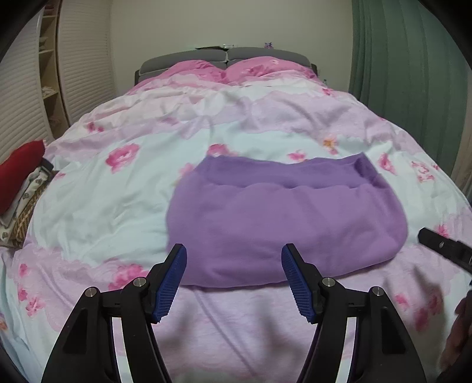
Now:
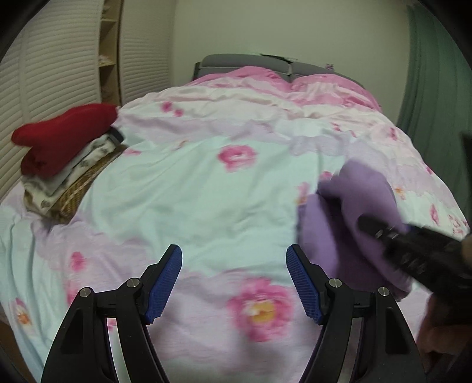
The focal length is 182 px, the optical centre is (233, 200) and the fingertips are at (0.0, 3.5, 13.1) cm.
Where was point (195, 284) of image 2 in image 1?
[84, 274]
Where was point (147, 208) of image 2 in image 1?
[61, 220]
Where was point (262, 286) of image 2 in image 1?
[133, 272]
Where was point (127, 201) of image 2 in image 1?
[53, 218]
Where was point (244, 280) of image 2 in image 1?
[117, 268]
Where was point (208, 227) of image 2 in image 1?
[95, 226]
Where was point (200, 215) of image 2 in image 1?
[90, 217]
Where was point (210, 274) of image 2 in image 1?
[94, 265]
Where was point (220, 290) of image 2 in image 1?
[100, 278]
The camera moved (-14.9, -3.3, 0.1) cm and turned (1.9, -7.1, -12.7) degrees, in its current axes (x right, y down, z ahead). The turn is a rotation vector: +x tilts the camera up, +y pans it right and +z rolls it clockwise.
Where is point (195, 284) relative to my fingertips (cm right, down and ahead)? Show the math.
In image 1: (84, 274)
Lens distortion: too large to triangulate
Depth ≈ 18.6 cm
Right of the camera ≈ -4.3 cm
Down from the camera ≈ 9.5 cm
From the fingertips = (right, down, depth) − fingertips = (-4.3, 9.5, 18.6) − (0.0, 3.5, 13.1) = (-4.3, 6.0, 5.5) cm
Between the fingers? no
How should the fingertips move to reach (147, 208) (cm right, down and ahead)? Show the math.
In image 1: (61, 220)
Lens distortion: too large to triangulate
Depth ≈ 24.4 cm
Right of the camera ≈ -12.6 cm
Down from the camera ≈ 1.2 cm
From the fingertips = (right, down, depth) − fingertips = (-12.6, 1.2, 24.4) − (0.0, 3.5, 13.1) = (-12.6, -2.3, 11.3) cm
Between the fingers? no
